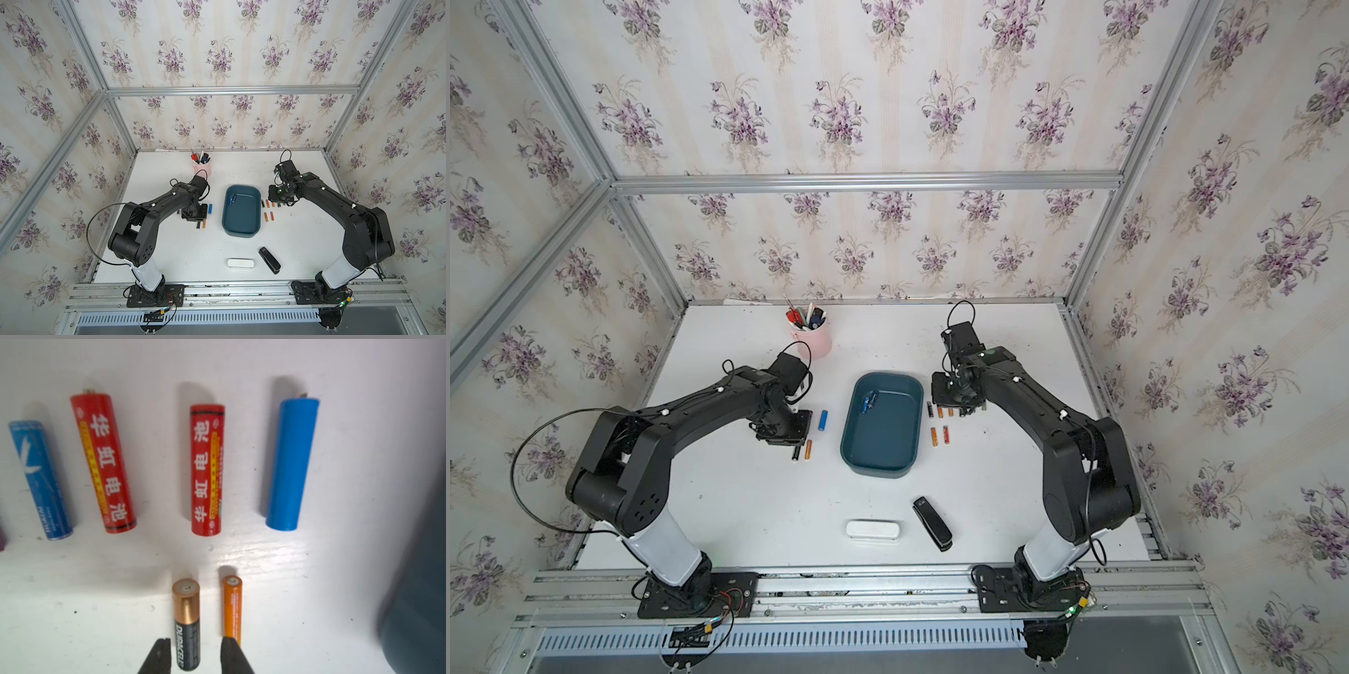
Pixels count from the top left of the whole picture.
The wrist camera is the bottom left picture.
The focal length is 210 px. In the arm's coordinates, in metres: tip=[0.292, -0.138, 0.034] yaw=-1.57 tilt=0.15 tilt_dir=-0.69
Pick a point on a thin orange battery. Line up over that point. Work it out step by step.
Thin orange battery: at (232, 606)
Going straight down, the gripper lands at: (196, 624)
Error right in the picture ≈ 0.019 m
Error up in the picture ≈ 0.007 m
Picture right, in the arm's axes = (cos(yaw), sin(yaw)) = (cos(-1.57), sin(-1.57)) = (0.001, -1.000)
Picture up, in the arm's axes = (-sin(yaw), cos(yaw)) = (1.000, 0.001)
Move = error right × picture right + error up × picture up = 0.019 × (0.001, -1.000) + 0.007 × (1.000, 0.001) = (0.007, -0.019) m
Goal = tip + move = (0.292, -0.138) + (0.007, -0.019) = (0.299, -0.157) m
Length of the move = √(0.007² + (-0.019)²) = 0.02025 m
Lined up already (within 0.02 m)? 0.02025 ≥ 0.02, so no
